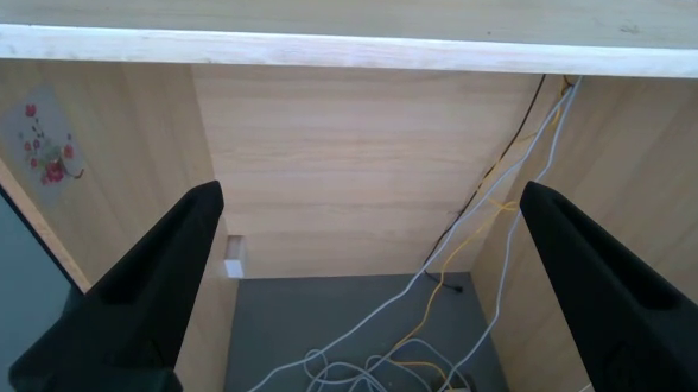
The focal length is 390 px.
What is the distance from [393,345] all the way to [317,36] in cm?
95.6

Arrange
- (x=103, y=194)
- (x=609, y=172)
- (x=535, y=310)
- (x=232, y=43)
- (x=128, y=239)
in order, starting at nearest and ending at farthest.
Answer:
(x=232, y=43) < (x=103, y=194) < (x=128, y=239) < (x=609, y=172) < (x=535, y=310)

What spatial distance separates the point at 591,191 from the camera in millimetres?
715

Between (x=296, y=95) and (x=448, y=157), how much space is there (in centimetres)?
36.8

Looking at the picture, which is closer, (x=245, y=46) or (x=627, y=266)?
(x=627, y=266)

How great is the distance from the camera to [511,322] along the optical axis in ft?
3.193

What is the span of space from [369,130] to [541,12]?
0.544 m

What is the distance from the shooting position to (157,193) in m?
0.513

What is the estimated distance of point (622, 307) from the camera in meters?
0.084

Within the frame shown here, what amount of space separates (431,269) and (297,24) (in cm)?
103.7

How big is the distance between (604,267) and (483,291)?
1093 millimetres

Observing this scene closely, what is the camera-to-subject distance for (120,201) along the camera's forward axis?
416mm

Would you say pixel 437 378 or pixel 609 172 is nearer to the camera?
pixel 609 172

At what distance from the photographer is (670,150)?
0.574m

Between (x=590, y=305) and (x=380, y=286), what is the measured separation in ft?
3.497

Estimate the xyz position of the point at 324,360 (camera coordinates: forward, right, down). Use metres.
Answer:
(0.990, -0.063, 0.429)

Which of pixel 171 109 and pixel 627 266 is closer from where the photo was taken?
pixel 627 266

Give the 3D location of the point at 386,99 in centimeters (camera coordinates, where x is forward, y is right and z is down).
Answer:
(76.4, 7.3, -18.6)

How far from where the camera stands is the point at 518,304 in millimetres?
944

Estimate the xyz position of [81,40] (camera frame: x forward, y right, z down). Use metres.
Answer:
(0.204, -0.140, -0.081)

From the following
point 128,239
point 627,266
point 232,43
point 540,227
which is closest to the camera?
point 627,266

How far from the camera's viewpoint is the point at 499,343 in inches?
40.57

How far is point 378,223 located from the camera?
1011mm
